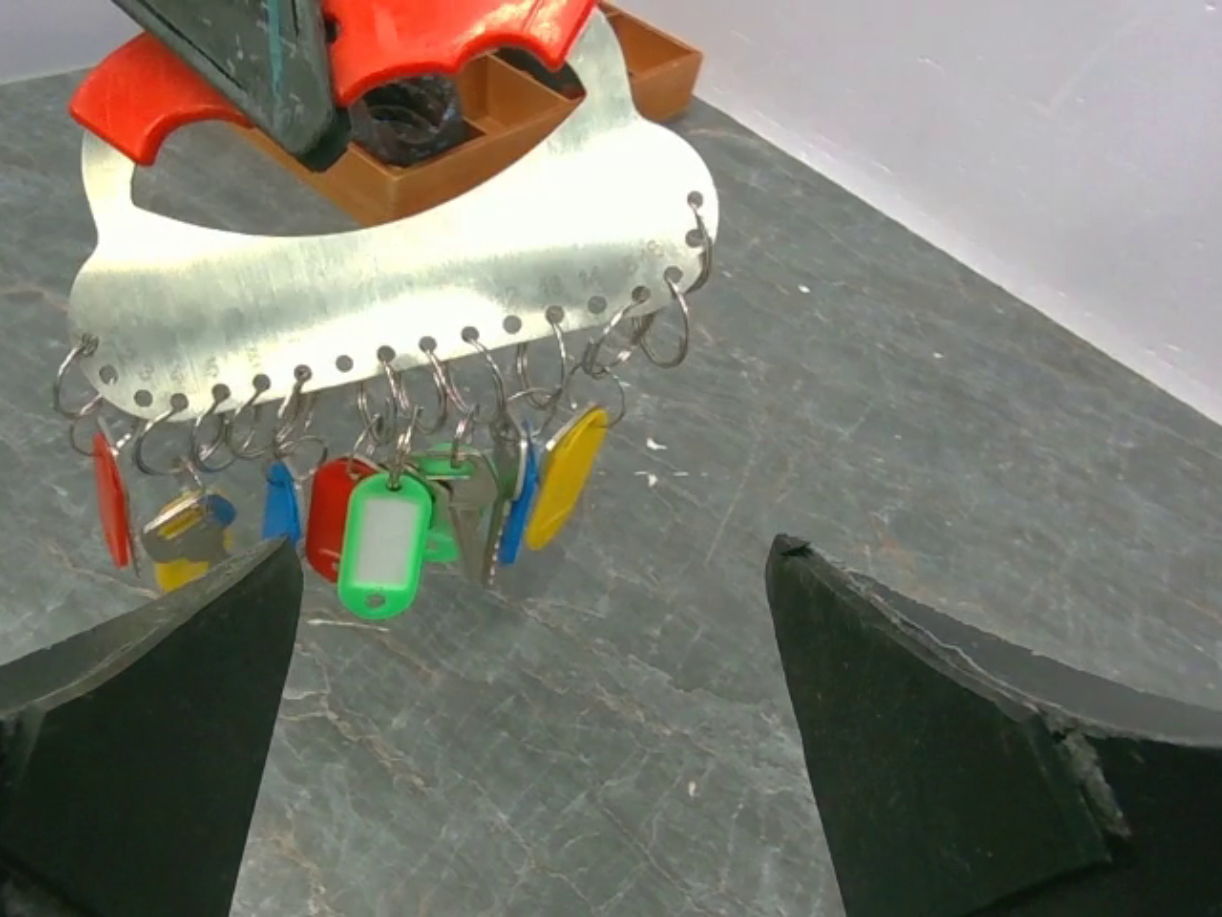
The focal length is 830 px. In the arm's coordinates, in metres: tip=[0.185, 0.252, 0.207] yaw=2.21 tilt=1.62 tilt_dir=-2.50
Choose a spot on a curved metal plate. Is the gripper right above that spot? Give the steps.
Curved metal plate: pixel (386, 287)
Where the gripper would land: (446, 873)
Error right in the image ≈ -0.035 m
Error up in the image ≈ 0.066 m
Image right, in the arm's axes = (cos(yaw), sin(yaw)) = (cos(2.21), sin(2.21)) = (-0.597, 0.803)
Image up, in the arm's axes = (-sin(yaw), cos(yaw)) = (-0.803, -0.597)
Move = error right × image right + error up × image up = -0.035 × (-0.597, 0.803) + 0.066 × (-0.803, -0.597) = (-0.032, -0.068) m
Target = tip + move = (0.185, 0.252) + (-0.032, -0.068) = (0.153, 0.184) m
Distance to move = √((-0.032)² + (-0.068)²) = 0.075 m
Lined up (within 0.02 m)? 0.075 ≥ 0.02, so no
